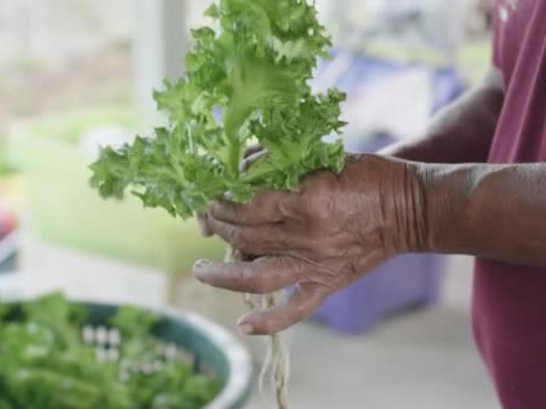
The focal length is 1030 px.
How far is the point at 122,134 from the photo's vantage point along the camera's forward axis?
2554mm

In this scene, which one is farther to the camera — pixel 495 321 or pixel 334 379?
pixel 334 379

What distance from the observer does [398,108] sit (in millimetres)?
3084

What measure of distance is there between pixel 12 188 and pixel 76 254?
942 millimetres

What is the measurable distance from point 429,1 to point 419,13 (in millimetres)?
70

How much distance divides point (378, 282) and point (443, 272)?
41 centimetres

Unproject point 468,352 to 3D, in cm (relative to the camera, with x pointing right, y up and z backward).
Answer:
(59, -45, -310)

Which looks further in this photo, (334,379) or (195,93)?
(334,379)

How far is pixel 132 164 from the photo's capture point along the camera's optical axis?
97 cm

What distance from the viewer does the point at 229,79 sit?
0.91 meters

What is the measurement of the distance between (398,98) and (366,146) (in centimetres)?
23

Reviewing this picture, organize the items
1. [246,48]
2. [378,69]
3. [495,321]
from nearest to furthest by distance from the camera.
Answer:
1. [246,48]
2. [495,321]
3. [378,69]

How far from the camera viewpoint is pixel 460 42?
379 cm

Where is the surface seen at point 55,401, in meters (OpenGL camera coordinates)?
(-0.34, -0.31, -1.59)

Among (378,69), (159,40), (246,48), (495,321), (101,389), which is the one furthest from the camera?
(378,69)

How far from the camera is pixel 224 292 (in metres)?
2.54

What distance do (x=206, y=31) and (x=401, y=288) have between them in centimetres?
245

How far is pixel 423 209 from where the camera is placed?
925 millimetres

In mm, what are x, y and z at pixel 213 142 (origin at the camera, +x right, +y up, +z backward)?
(-54, 56, -939)

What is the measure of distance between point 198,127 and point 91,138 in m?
1.64

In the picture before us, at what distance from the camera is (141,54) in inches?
109

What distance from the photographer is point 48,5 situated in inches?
140
